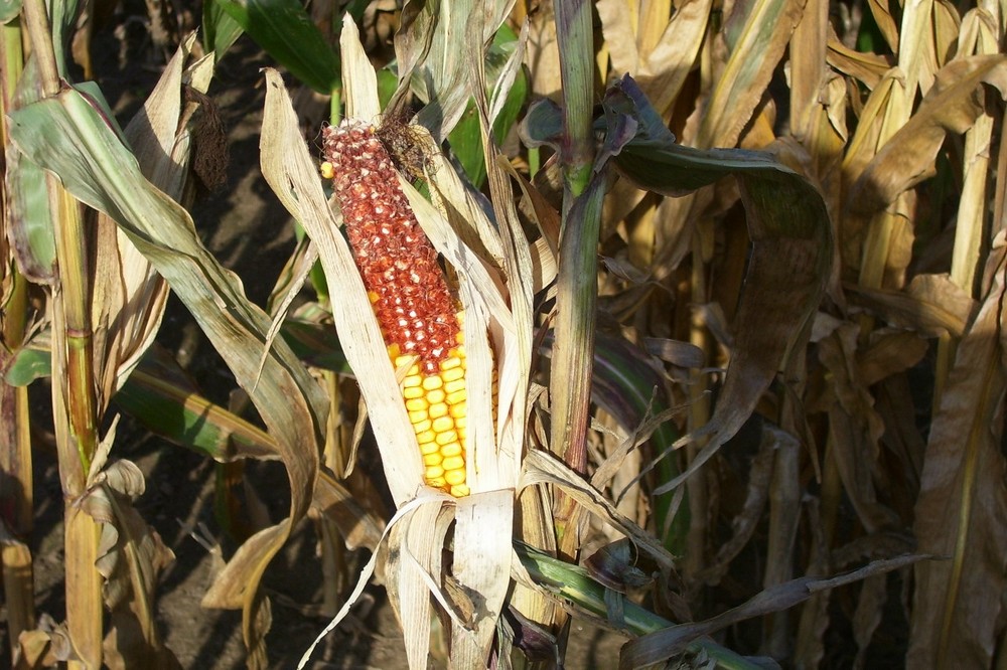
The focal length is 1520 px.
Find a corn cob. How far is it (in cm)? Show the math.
Position in the image: (404, 298)
Edge pixels: (346, 120), (467, 494)
Span in the image = sqrt((467 - 346)**2 + (494 - 120)**2) = 393 px
True span ~ 17.5 cm
Depth = focal length * true span / span in the image = 1520 * 17.5 / 393 = 67.7 cm
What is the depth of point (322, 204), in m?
0.68
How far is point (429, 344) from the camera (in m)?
0.69
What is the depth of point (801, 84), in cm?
91.5
